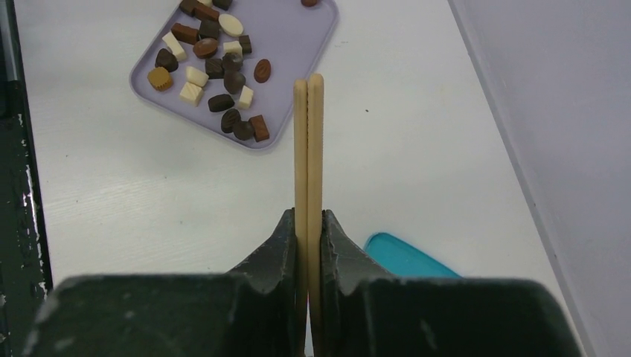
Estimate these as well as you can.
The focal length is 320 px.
**What's the z-distance of the spot at pixel (77, 171) from the camera? Give it in metres.**
roughly 0.406 m

**Of the spot at pixel (468, 83) and the spot at pixel (554, 75), which lies nearer to the camera?**
the spot at pixel (554, 75)

**farther from camera: the spot at pixel (407, 201) or the spot at pixel (120, 172)?**
the spot at pixel (407, 201)

**what's the real distance the spot at pixel (344, 130) to the spot at pixel (601, 216)
Give it in metres.**
roughly 0.405 m

**What distance separates the spot at pixel (344, 130) from the camera? Give it in metres.**
roughly 0.503 m

